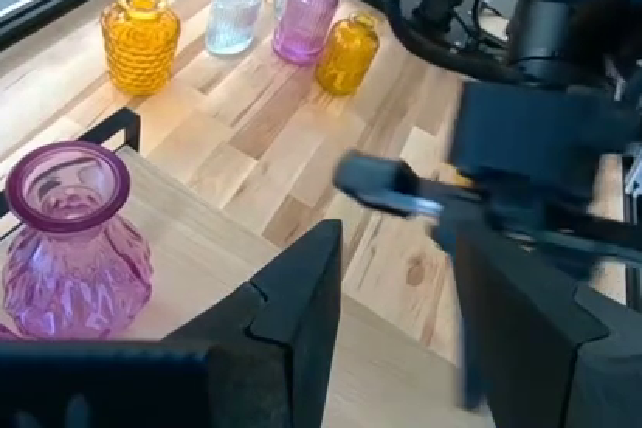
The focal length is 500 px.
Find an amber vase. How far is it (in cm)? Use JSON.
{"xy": [141, 25], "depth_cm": 46.9}
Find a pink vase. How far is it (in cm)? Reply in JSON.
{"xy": [75, 275], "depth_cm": 18.9}
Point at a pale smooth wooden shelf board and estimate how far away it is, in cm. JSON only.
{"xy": [393, 383], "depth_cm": 28.2}
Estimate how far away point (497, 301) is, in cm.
8.2
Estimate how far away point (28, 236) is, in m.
0.188
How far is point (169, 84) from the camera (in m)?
0.550
